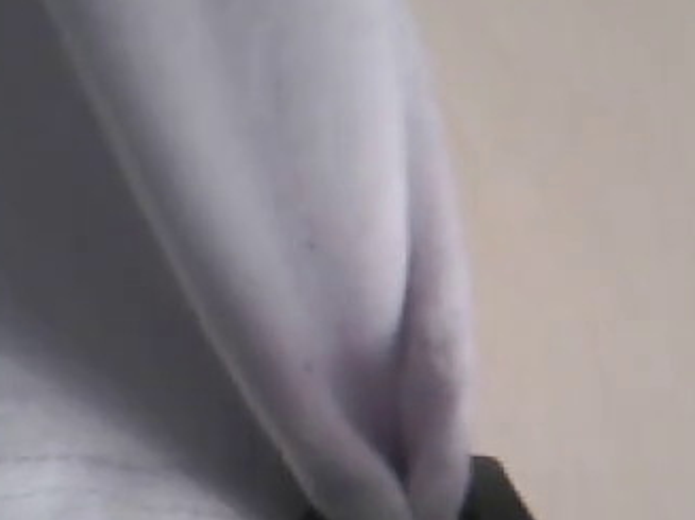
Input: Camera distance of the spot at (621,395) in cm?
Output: 26.4 cm
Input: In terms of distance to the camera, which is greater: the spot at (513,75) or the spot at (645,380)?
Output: The spot at (645,380)
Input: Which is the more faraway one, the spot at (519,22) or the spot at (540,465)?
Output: The spot at (540,465)
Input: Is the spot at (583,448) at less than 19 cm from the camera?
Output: No
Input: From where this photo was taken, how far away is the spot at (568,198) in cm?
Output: 23.4 cm
